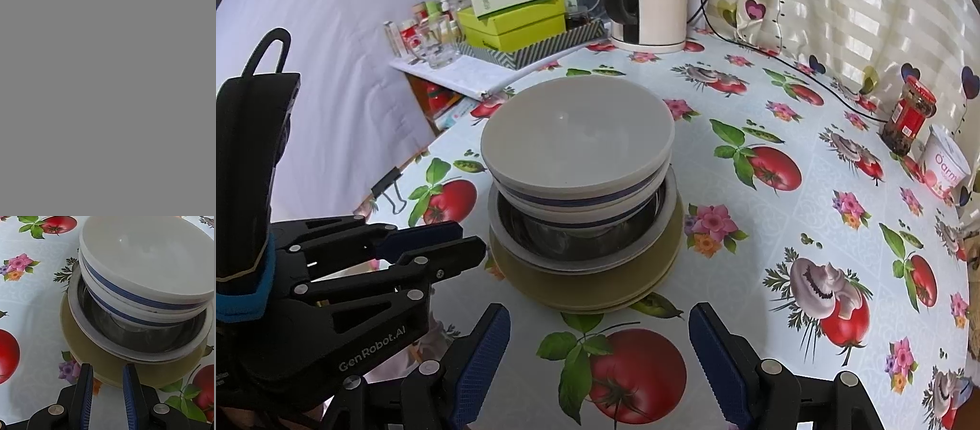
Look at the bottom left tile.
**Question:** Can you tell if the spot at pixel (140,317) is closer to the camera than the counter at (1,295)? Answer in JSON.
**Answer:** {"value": true}

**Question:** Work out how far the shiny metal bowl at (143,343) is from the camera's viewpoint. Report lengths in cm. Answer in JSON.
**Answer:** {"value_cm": 15.4}

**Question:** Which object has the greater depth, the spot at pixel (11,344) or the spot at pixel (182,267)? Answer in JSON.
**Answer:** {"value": "spot at pixel (11,344)"}

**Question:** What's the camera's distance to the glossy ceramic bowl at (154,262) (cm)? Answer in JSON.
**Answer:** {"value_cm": 14.5}

